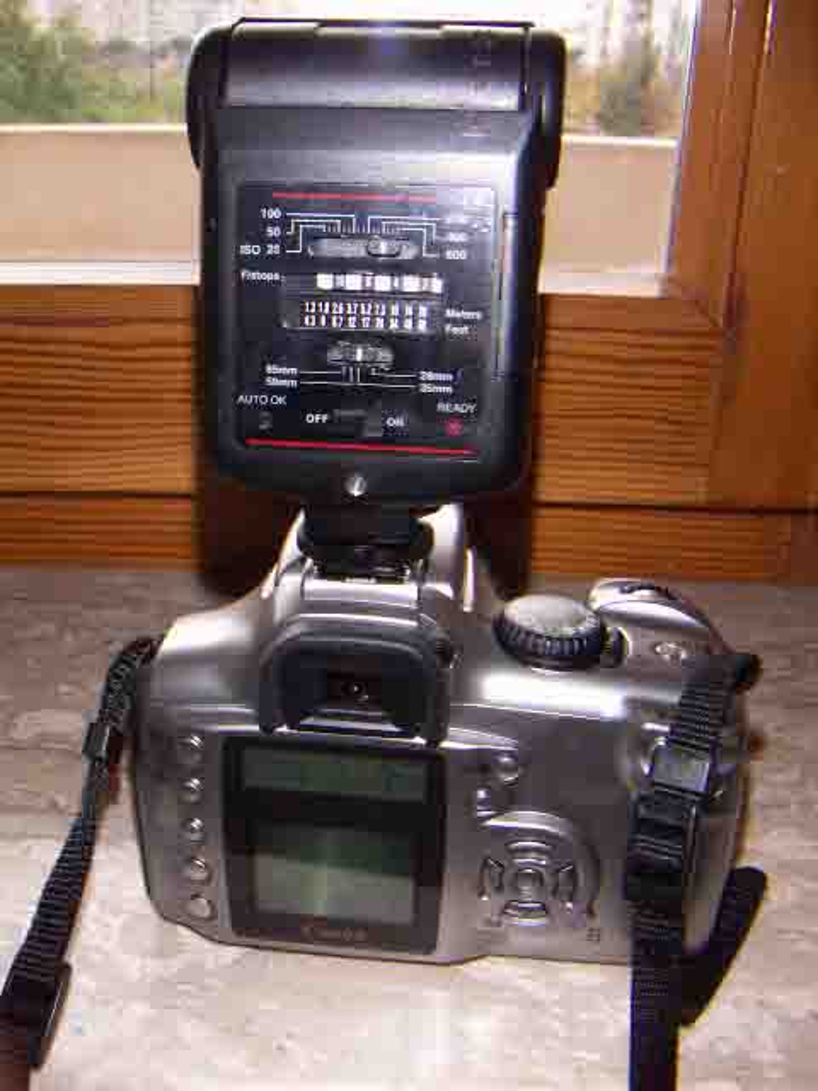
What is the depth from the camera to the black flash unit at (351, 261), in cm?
25.9
